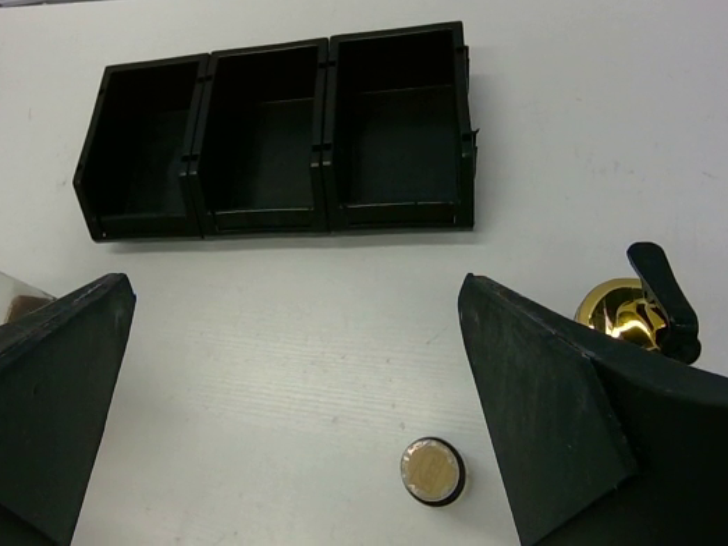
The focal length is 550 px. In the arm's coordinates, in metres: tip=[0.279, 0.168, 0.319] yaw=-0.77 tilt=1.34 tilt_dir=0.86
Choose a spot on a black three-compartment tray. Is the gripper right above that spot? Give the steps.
Black three-compartment tray: at (341, 134)
Spot straight below the gripper: (406, 419)
Gap right in the picture ≈ -0.030 m
Gap up in the picture ≈ 0.238 m
Picture right, in the arm's axes = (cos(yaw), sin(yaw)) = (cos(-0.77), sin(-0.77)) = (0.718, -0.696)
Picture up, in the arm's axes = (-sin(yaw), cos(yaw)) = (0.696, 0.718)
Move = gap right * picture right + gap up * picture up = -0.030 * (0.718, -0.696) + 0.238 * (0.696, 0.718) = (0.144, 0.192) m
Goal = tip + move = (0.279, 0.168) + (0.144, 0.192) = (0.423, 0.360) m
Length of the move = sqrt(0.144^2 + 0.192^2) = 0.240 m
Lined up (within 0.02 m)? 0.240 >= 0.02, so no
